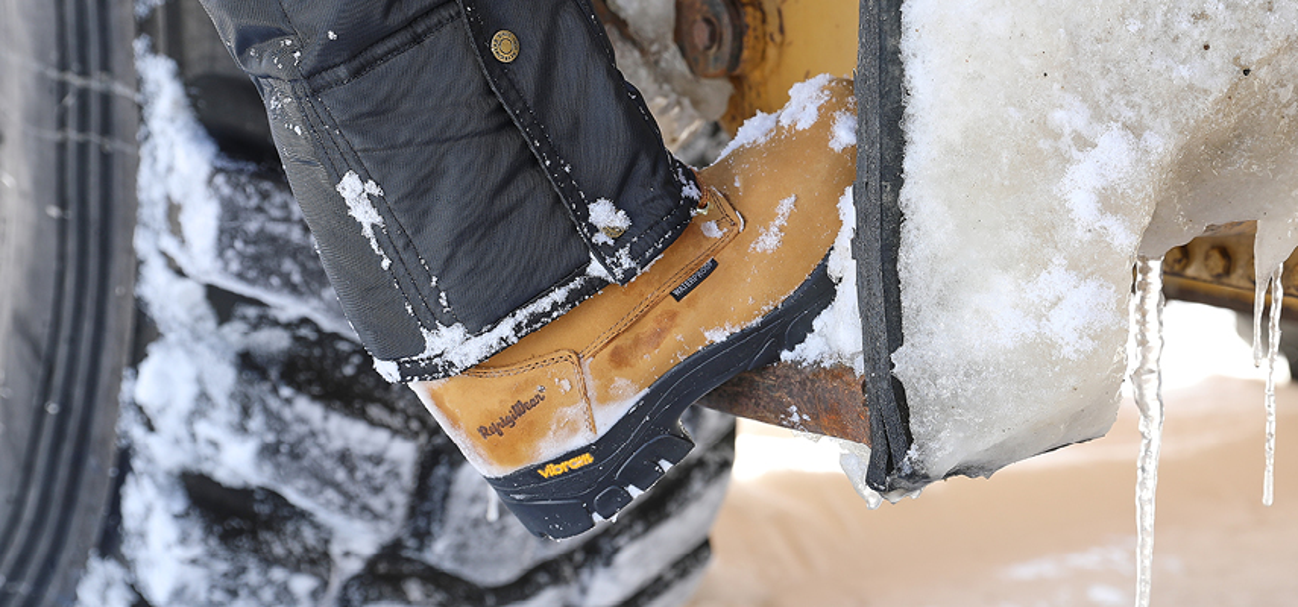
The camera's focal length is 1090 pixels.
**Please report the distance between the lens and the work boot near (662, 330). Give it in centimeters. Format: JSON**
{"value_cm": 58}

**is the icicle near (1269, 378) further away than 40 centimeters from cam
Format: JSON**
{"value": true}

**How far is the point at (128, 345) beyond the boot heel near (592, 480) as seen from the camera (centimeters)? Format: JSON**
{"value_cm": 12}

